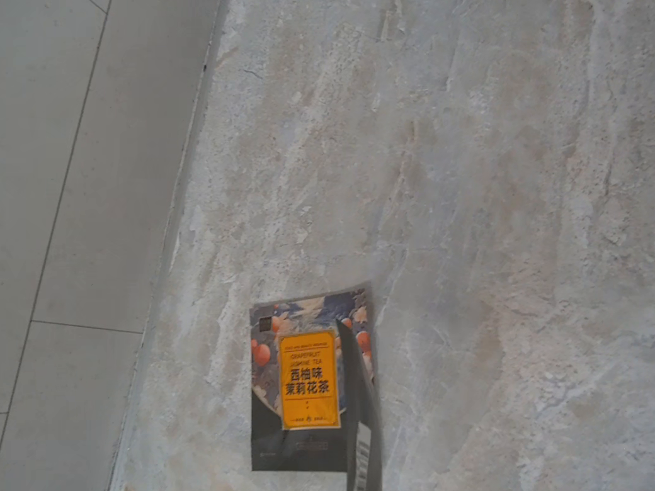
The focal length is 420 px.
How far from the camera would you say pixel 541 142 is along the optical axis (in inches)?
8.24

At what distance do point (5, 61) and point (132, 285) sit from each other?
154 mm

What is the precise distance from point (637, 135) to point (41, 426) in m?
0.400

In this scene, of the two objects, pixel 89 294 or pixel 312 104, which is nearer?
pixel 312 104

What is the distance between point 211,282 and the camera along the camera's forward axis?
28.6 centimetres

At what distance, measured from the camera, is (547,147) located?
0.207 metres

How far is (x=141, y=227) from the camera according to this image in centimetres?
34.9

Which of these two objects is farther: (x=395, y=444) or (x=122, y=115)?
(x=122, y=115)

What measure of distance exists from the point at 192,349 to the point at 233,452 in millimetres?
70

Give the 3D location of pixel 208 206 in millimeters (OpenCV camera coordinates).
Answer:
(-82, -24, 304)

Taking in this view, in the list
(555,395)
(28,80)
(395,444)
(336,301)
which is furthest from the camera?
(28,80)

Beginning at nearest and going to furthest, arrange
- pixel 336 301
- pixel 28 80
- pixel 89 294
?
pixel 336 301, pixel 28 80, pixel 89 294

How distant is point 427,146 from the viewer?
237mm

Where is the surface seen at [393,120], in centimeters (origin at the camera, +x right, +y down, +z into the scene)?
(3.9, -6.6, 25.0)

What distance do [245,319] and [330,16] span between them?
0.192 m

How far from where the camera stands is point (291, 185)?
0.897 feet

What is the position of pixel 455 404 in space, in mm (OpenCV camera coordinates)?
(63, 73, 197)

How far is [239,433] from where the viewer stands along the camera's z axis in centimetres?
24.9

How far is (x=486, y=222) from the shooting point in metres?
0.212

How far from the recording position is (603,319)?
0.178 m

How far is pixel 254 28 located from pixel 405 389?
0.258 metres

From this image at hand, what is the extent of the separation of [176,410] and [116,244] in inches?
5.22

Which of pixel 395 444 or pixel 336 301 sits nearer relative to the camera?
pixel 395 444
